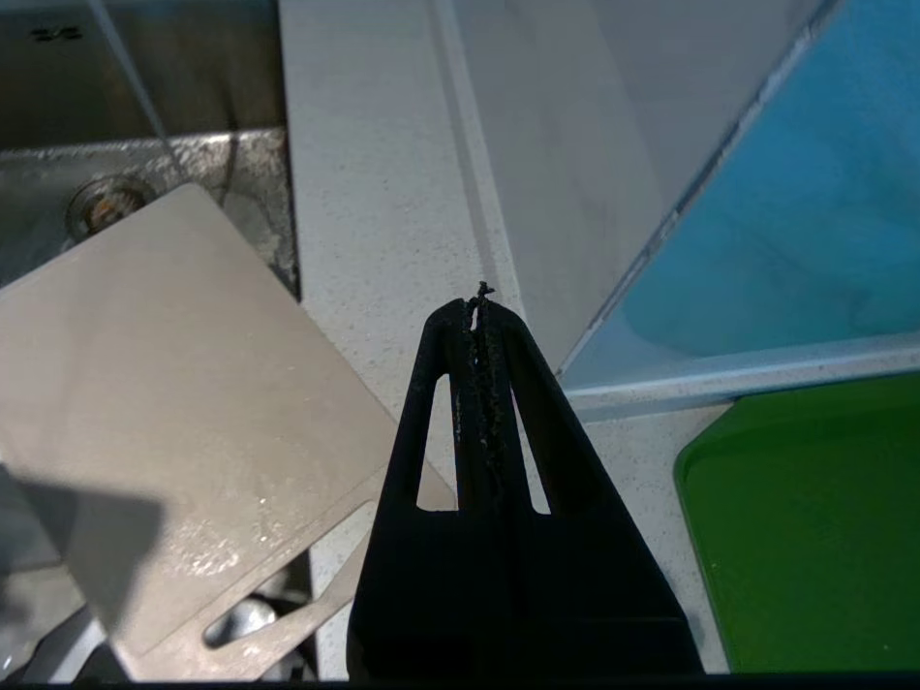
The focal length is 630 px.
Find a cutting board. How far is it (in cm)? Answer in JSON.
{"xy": [190, 426], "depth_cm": 47.8}
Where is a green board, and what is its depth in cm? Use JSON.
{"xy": [857, 480], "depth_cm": 48.6}
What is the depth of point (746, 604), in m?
0.45
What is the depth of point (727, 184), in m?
0.23
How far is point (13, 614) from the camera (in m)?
1.18
